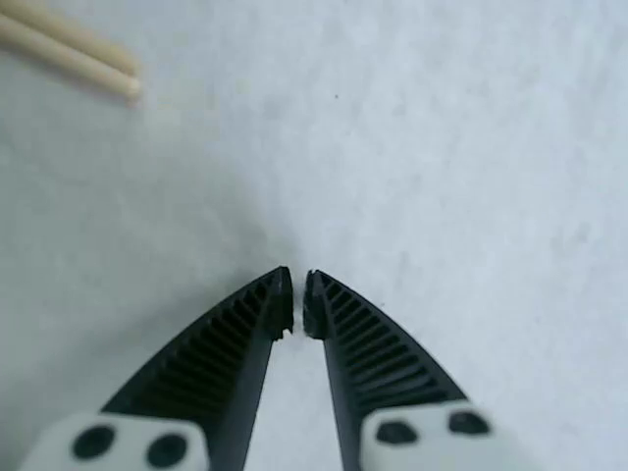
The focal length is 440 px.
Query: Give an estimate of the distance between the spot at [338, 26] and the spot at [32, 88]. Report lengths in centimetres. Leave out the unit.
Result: 9.0
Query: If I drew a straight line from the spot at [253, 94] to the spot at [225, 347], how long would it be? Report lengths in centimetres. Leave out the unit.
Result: 7.8
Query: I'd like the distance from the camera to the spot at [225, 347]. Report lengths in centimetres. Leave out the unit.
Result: 9.8
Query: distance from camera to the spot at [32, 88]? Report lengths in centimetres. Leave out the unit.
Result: 12.0
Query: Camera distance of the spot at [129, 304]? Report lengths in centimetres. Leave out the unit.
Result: 13.8
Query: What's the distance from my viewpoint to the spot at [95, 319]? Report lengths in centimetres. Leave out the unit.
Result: 13.6
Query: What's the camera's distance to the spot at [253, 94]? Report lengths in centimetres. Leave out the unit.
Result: 13.8
